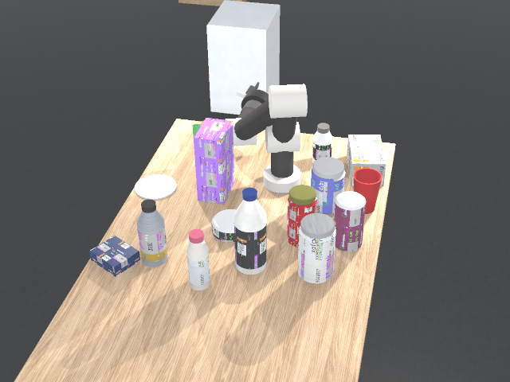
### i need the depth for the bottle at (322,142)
1.89 metres

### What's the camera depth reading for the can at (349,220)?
1.61 metres

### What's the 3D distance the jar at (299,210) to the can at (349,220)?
0.11 metres

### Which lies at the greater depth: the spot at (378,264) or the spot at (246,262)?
The spot at (378,264)

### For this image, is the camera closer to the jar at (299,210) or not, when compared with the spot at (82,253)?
Yes

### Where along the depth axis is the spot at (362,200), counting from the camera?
1.61 metres

